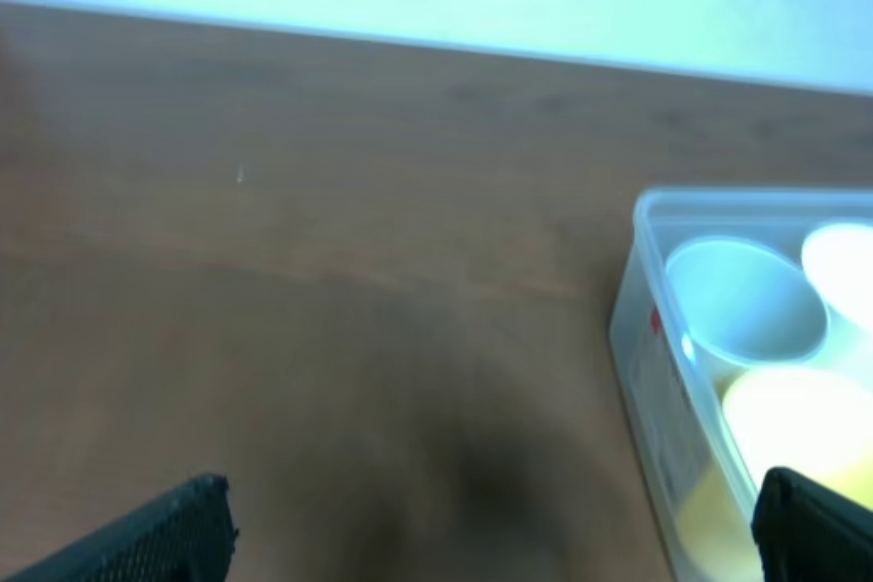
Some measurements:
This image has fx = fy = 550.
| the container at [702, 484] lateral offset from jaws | Right: 8.1 cm. |
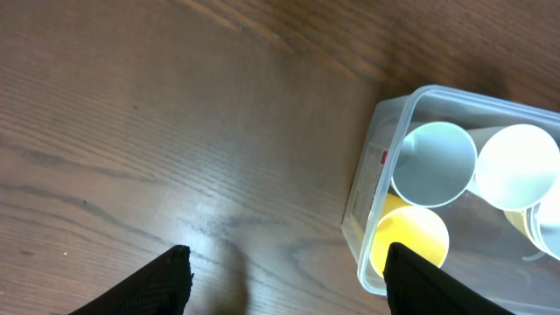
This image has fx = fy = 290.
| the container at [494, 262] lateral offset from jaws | Right: 28.1 cm. |
